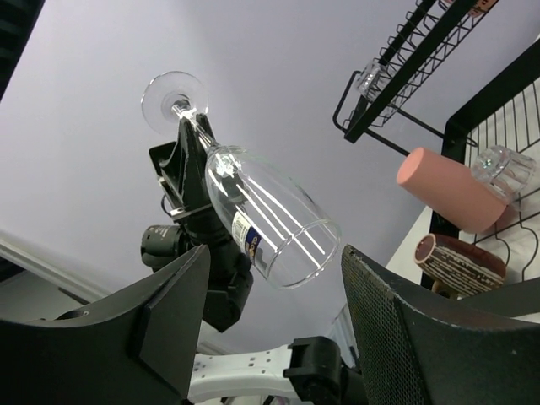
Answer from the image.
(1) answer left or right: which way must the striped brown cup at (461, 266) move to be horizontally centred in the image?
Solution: left
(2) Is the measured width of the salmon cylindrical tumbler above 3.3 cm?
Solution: yes
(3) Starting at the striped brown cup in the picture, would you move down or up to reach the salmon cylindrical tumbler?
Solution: up
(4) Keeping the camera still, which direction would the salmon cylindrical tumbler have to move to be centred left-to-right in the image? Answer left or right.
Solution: left
